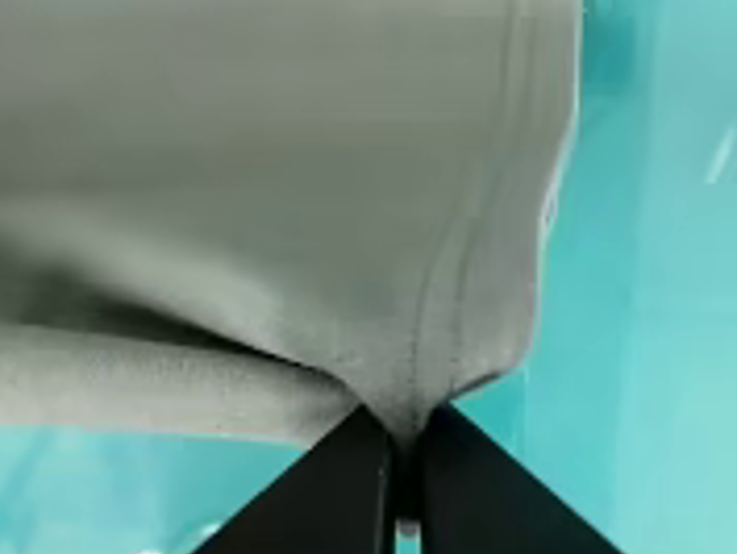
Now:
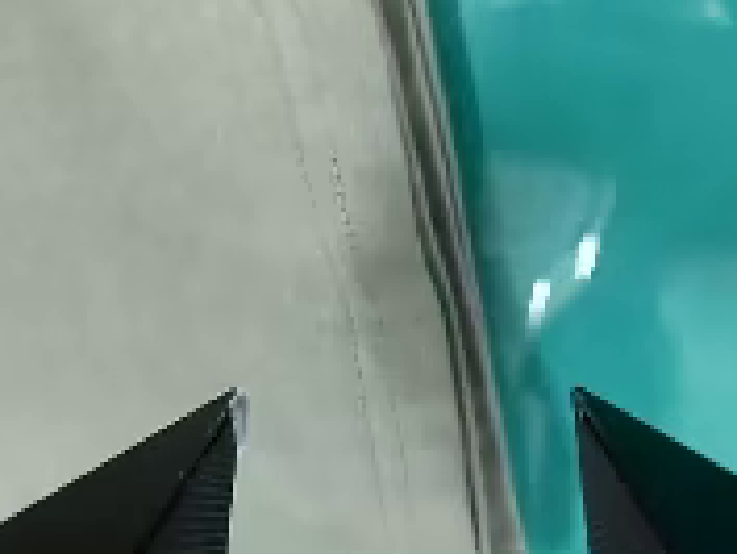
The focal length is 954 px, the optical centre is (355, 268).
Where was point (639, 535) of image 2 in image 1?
on the gripper
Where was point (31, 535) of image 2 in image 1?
on the gripper
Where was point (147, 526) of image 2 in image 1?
on the gripper
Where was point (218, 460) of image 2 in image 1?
on the gripper
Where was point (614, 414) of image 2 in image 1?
on the gripper
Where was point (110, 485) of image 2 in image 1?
on the gripper
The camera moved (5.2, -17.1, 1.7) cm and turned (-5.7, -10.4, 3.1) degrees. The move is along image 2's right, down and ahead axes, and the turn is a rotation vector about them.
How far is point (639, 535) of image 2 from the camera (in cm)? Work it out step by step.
Same point in image 1: it moves with the camera, so can't triangulate
Depth ≈ 13.2 cm
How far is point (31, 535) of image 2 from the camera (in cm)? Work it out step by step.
Same point in image 1: it moves with the camera, so can't triangulate
Depth ≈ 11.4 cm
